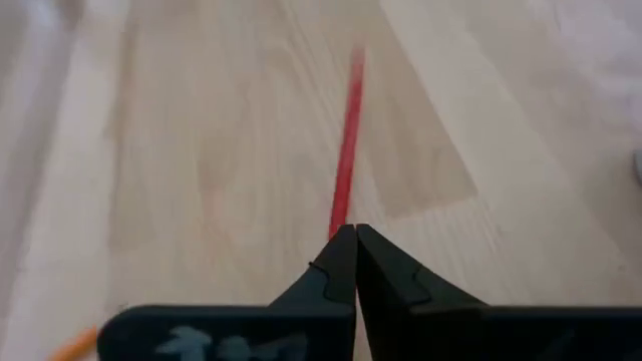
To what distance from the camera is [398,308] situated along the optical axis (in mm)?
61

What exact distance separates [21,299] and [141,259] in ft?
0.195

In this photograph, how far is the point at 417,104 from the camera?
0.193 m

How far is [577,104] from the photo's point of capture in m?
0.184

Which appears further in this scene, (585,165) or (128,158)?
(128,158)

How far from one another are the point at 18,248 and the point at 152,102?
109 mm

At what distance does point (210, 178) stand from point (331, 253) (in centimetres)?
12.0

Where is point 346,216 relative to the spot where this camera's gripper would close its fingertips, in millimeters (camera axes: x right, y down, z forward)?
(1, -1, 54)

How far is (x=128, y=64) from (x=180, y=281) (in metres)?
0.169

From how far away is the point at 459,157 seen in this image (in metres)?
0.174

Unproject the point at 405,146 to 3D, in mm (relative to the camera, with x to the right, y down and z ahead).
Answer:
(46, -19, 180)

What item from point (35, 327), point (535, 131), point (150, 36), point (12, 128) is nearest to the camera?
point (35, 327)

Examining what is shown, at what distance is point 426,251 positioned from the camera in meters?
0.152

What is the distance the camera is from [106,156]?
19.4 cm

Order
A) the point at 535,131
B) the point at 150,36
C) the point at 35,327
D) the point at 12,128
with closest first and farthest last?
the point at 35,327, the point at 535,131, the point at 12,128, the point at 150,36

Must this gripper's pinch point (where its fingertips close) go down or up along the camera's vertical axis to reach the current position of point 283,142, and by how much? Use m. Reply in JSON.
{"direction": "up", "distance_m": 0.041}

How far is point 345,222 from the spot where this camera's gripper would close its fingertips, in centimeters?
5.3

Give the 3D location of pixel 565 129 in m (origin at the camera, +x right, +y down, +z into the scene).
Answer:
(0.133, -0.029, 0.176)

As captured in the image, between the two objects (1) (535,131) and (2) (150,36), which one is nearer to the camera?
(1) (535,131)

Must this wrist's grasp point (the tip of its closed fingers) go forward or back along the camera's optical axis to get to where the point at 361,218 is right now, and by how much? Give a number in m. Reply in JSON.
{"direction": "forward", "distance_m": 0.053}

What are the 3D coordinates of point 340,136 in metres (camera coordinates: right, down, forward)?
(0.010, -0.026, 0.186)

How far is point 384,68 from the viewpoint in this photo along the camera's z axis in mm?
209

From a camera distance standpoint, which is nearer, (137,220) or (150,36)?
(137,220)

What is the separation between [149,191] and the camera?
0.591ft

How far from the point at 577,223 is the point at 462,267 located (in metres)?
0.060

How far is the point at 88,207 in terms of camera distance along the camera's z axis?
0.179 m

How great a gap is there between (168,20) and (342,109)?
168 mm
